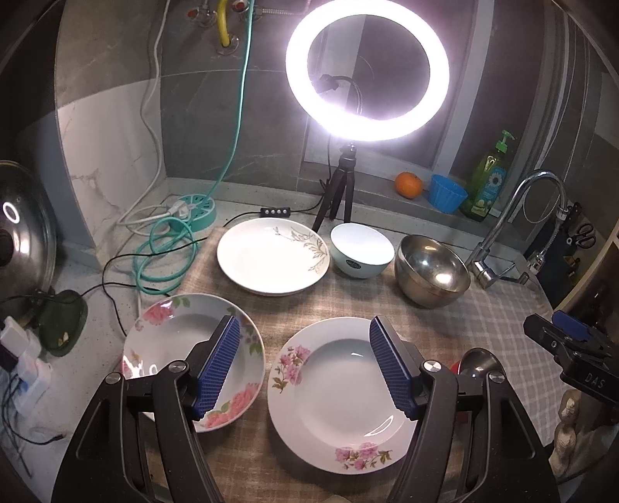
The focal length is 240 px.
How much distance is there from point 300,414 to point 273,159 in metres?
0.49

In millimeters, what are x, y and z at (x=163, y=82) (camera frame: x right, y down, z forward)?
(-316, -390, 353)

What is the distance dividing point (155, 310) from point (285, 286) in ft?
0.66

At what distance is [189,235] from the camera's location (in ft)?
1.49

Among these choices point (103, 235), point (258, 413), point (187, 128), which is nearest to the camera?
point (258, 413)

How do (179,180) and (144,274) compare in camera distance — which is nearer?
(144,274)

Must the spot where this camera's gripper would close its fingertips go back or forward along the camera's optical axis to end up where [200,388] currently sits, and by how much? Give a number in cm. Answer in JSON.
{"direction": "back", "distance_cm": 6.3}

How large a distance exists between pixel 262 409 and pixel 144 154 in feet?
1.81

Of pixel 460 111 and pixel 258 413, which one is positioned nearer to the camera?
pixel 258 413

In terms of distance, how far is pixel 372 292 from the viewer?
398 millimetres

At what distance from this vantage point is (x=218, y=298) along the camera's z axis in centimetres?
29.7

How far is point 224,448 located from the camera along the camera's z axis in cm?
18.9

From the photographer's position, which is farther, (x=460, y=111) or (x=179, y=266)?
(x=460, y=111)

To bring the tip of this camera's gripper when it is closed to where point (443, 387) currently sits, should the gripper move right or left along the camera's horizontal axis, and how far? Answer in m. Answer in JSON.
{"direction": "right", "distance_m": 0.046}

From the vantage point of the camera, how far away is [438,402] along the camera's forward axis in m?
0.06

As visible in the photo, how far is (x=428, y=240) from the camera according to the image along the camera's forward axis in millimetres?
415

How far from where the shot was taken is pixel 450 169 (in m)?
0.57

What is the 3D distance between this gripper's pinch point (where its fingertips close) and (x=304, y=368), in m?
0.16

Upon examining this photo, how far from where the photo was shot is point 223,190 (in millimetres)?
553

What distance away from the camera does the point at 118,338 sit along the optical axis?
0.28 m

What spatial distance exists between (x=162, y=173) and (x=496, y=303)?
900mm

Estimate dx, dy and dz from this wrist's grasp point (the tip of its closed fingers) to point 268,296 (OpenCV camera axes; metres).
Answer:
(-0.056, 0.026, 0.226)

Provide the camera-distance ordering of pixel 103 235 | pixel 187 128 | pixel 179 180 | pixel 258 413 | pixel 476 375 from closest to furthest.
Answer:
pixel 258 413
pixel 476 375
pixel 103 235
pixel 187 128
pixel 179 180

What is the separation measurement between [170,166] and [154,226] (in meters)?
0.26

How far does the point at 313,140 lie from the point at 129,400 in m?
0.63

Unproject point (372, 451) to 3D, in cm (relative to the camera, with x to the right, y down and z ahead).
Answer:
(7.4, 21.5, 19.0)

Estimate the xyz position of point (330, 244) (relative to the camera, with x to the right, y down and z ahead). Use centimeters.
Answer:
(4.2, -2.0, 38.4)
